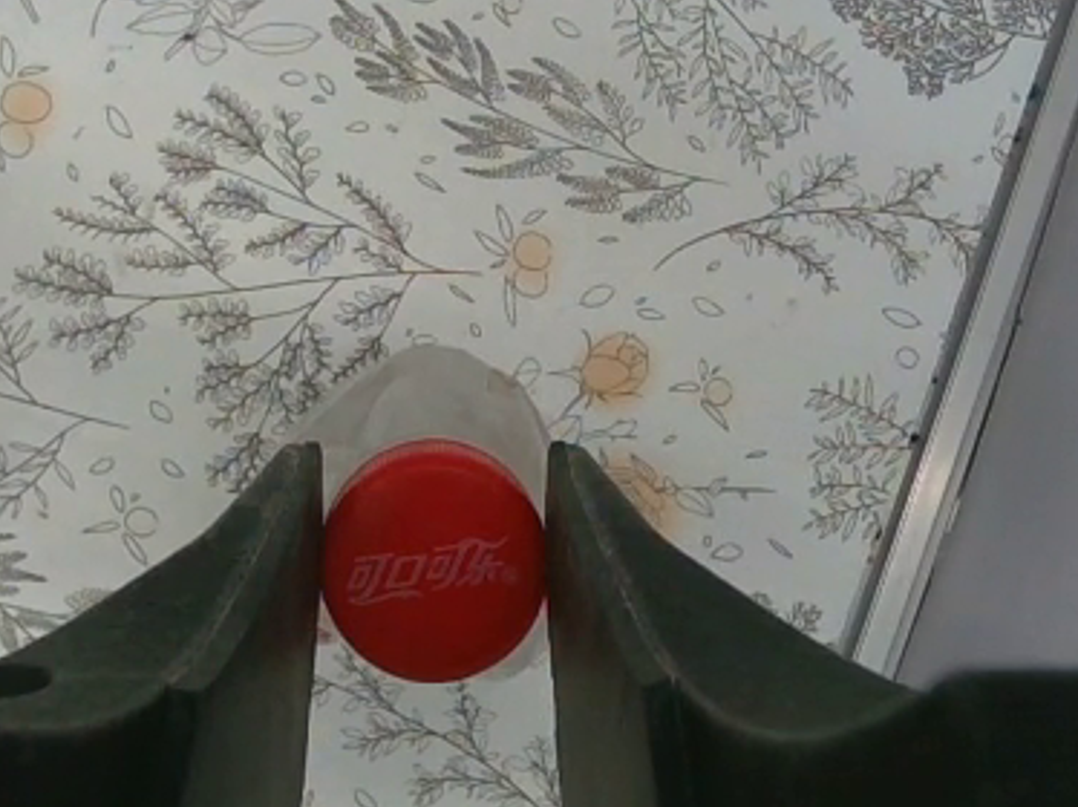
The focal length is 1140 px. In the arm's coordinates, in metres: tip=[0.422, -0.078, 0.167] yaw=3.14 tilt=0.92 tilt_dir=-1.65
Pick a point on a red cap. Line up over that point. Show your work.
Red cap: pixel (433, 563)
Spot straight below the gripper: (437, 472)
Error right in the image ≈ -0.001 m
Error up in the image ≈ -0.010 m
Image right, in the arm's axes = (cos(yaw), sin(yaw)) = (cos(3.14), sin(3.14)) = (-1.000, 0.002)
Image up, in the arm's axes = (-sin(yaw), cos(yaw)) = (-0.002, -1.000)
Move = error right × image right + error up × image up = -0.001 × (-1.000, 0.002) + (-0.010) × (-0.002, -1.000) = (0.001, 0.010) m
Target = tip + move = (0.422, -0.078) + (0.001, 0.010) = (0.423, -0.068) m
Length of the move = √(0.001² + 0.010²) = 0.010 m
Lined up before the move (within 0.02 m)? 0.010 < 0.02, so yes
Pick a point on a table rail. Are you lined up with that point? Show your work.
Table rail: pixel (1024, 229)
Spot straight below the gripper: (437, 472)
Error right in the image ≈ 0.186 m
Error up in the image ≈ 0.055 m
Image right, in the arm's axes = (cos(yaw), sin(yaw)) = (cos(3.14), sin(3.14)) = (-1.000, 0.002)
Image up, in the arm's axes = (-sin(yaw), cos(yaw)) = (-0.002, -1.000)
Move = error right × image right + error up × image up = 0.186 × (-1.000, 0.002) + 0.055 × (-0.002, -1.000) = (-0.186, -0.055) m
Target = tip + move = (0.422, -0.078) + (-0.186, -0.055) = (0.236, -0.133) m
Length of the move = √((-0.186)² + (-0.055)²) = 0.194 m
Lined up (within 0.02 m)? 0.194 ≥ 0.02, so no
